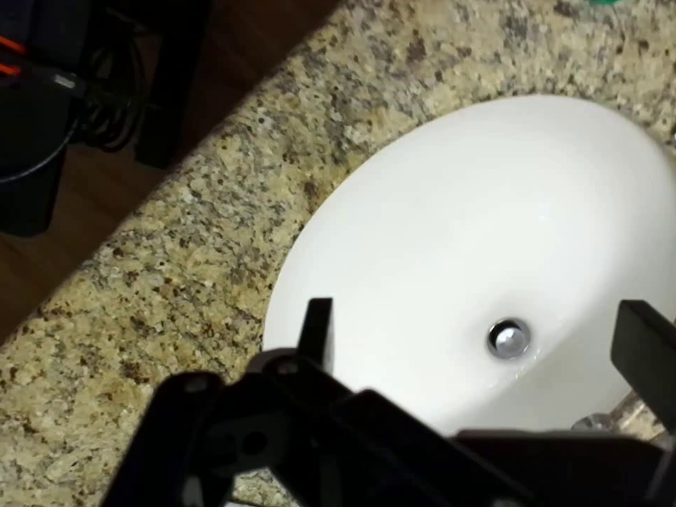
how far past point (362, 256) is point (54, 187), depth-wise
3.7 in

Quick one: depth of point (195, 114)?
51.5 in

farther from camera: point (209, 267) or point (49, 39)?
point (49, 39)

From the camera's point of view, is point (453, 196) more than 40 in away? Answer yes or no.
no

Depth reading at point (340, 53)?
15.2 in

